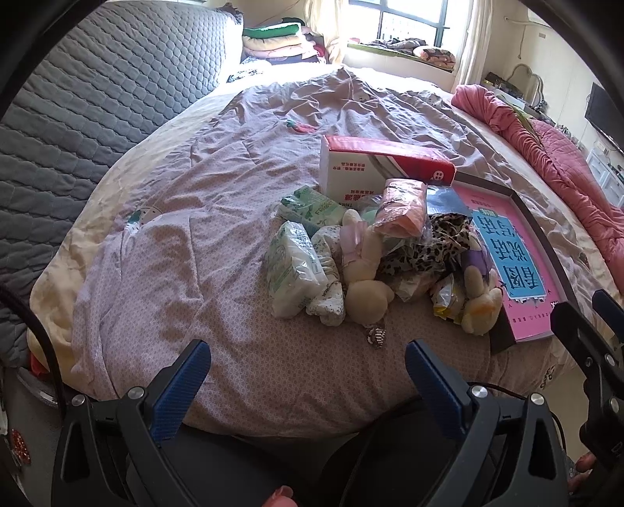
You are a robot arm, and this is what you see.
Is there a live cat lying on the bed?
No, there isn't.
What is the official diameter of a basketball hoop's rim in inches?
18 inches
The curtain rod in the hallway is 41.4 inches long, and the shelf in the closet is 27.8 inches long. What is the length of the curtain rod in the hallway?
41.4 inches
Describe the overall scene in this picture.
A bedroom is seen from behind dark gripper parts, with a bed covered by a pale purplish sheet. A pile of plush toys, plastic-wrapped packs and boxes sits in the middle of it. A bright window, folded fabrics and a puffy pink quilt are farther back.
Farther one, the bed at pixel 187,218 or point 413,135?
Point 413,135 is further.
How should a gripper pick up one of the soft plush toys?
Gently squeeze it around its body.
